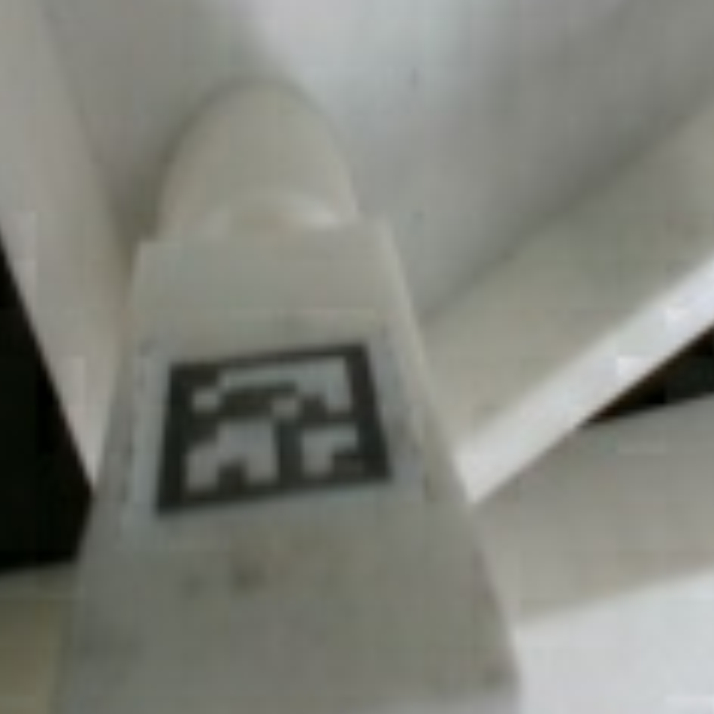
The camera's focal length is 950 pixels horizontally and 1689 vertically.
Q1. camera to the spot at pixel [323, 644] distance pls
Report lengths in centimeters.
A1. Around 6.7 centimeters.

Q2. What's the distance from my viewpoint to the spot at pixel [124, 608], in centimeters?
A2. Close to 7.0 centimeters.

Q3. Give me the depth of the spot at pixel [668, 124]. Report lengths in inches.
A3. Its depth is about 6.4 inches.

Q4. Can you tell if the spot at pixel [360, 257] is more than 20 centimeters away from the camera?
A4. No.

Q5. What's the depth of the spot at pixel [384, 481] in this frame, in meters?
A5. I'd estimate 0.079 meters.

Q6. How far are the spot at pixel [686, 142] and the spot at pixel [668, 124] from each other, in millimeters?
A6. About 4 millimeters.

